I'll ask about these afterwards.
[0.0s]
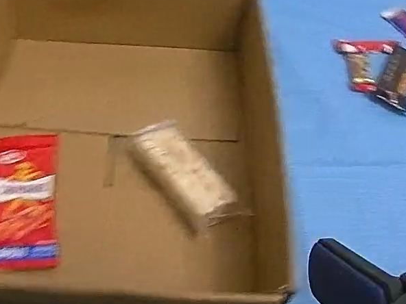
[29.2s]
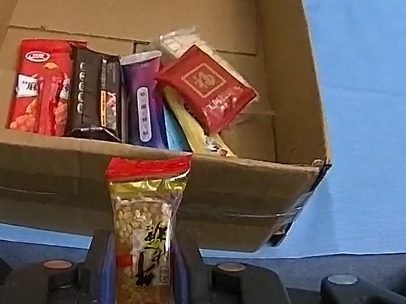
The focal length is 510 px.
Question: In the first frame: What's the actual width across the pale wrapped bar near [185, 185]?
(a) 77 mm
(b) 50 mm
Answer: (b) 50 mm

